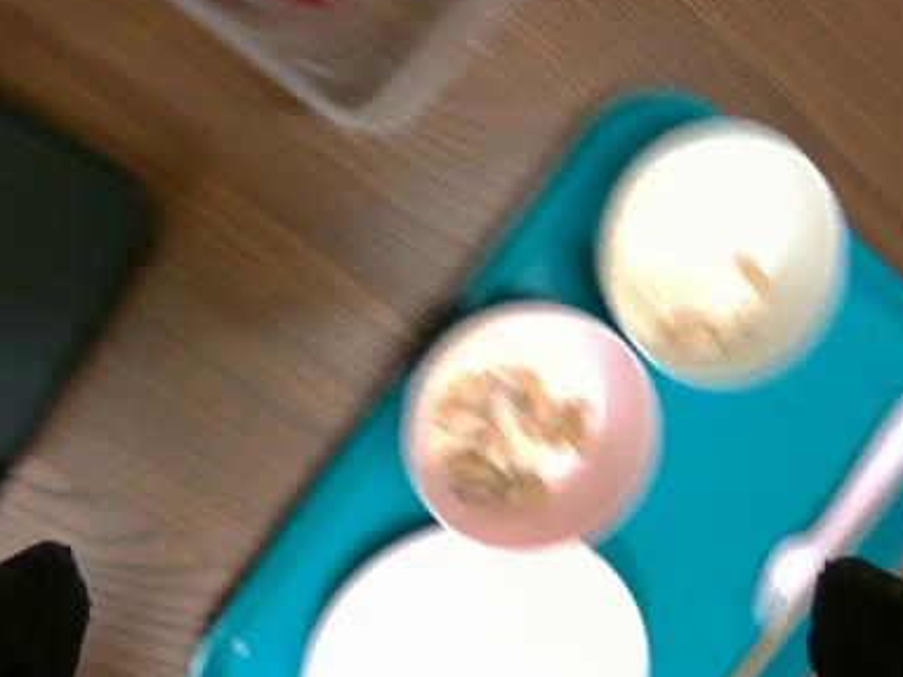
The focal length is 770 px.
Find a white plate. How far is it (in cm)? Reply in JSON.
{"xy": [477, 640], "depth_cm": 42.0}
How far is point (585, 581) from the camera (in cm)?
41.9
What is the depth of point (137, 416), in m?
0.373
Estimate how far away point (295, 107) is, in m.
0.361
